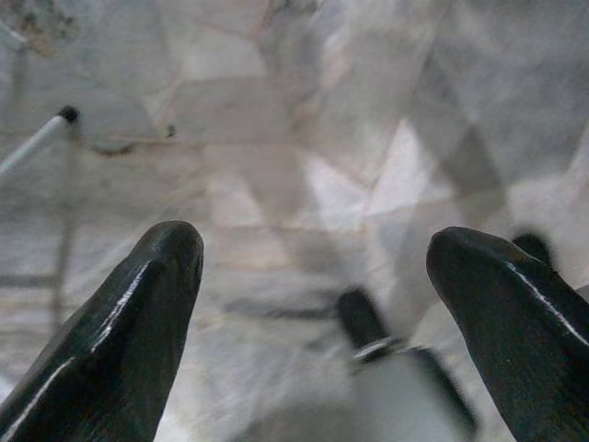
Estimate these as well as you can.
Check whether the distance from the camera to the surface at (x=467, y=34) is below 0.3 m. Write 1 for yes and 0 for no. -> 0
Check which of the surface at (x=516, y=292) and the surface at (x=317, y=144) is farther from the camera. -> surface at (x=317, y=144)
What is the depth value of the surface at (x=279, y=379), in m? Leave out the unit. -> 0.674
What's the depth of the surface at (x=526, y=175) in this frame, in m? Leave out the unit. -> 0.666
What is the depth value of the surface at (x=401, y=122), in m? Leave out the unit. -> 0.682
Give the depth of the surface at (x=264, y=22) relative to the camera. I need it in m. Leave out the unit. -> 0.703
